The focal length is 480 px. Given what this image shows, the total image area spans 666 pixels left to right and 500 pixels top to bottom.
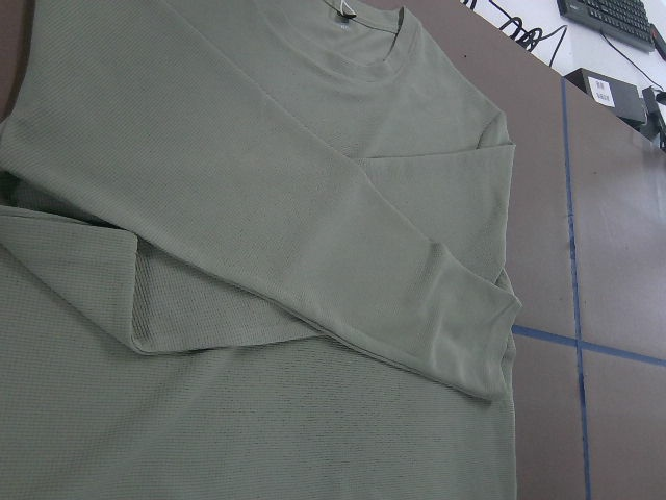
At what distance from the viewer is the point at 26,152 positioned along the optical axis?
0.29 metres

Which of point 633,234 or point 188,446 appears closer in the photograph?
point 188,446

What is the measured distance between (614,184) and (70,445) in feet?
2.60

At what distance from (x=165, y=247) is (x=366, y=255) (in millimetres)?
177

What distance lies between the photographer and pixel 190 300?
0.33m

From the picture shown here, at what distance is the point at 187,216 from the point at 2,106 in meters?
0.13

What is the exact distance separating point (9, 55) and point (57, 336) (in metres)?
0.18

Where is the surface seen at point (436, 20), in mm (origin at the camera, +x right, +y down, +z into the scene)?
(122, -275, 572)

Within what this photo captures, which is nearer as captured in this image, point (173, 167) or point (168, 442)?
point (168, 442)

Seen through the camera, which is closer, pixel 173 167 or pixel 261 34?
pixel 173 167

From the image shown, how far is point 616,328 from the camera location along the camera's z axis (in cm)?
67.1

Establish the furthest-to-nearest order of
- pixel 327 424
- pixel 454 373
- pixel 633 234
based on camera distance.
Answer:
1. pixel 633 234
2. pixel 454 373
3. pixel 327 424

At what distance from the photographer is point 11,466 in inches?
10.30

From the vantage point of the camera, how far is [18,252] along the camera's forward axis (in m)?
0.28

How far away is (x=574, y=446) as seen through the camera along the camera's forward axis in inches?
22.08

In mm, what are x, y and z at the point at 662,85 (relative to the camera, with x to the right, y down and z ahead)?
(852, -432, 1246)

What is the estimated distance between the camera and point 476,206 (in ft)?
1.76

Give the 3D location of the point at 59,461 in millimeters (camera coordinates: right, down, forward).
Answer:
(-156, 119, 274)

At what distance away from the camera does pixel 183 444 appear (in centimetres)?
31.5

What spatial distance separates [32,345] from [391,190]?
0.32 meters

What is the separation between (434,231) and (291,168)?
0.555ft

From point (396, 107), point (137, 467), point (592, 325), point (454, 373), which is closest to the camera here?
point (137, 467)

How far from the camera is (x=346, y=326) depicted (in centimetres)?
40.0
